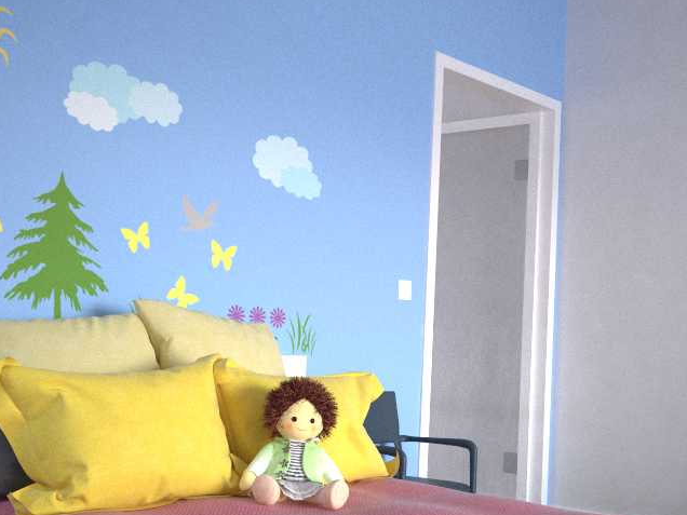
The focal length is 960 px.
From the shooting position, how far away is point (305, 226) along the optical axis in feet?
11.7

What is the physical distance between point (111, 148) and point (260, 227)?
0.64 meters

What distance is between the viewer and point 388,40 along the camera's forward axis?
3937 millimetres

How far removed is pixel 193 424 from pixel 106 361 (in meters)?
0.37

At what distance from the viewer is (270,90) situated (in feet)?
11.4

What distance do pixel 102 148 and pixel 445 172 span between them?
2614mm

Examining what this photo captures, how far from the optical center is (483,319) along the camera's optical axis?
499 centimetres

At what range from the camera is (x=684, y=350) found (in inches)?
171

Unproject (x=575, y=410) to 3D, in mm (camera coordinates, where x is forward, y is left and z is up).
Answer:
(4706, -1156, -765)

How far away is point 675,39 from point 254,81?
2.23 m

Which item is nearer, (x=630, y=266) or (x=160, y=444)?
(x=160, y=444)

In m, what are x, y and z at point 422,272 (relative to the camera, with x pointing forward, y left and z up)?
(4.06, -0.34, -0.06)

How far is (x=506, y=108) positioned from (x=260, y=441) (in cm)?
314

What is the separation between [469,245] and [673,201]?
1.10 meters

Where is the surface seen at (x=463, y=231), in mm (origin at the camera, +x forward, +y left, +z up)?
(5118, -646, 138)

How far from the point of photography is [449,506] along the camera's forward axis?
2395mm

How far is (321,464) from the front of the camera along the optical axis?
95.7 inches

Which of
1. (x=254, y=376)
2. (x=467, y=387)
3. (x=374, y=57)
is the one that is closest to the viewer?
(x=254, y=376)

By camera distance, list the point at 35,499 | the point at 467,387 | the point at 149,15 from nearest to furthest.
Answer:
1. the point at 35,499
2. the point at 149,15
3. the point at 467,387

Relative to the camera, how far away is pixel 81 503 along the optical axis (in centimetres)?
211

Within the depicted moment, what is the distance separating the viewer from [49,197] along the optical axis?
2825mm

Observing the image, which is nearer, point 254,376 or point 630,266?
point 254,376

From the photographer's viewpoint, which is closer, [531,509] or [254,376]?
[531,509]
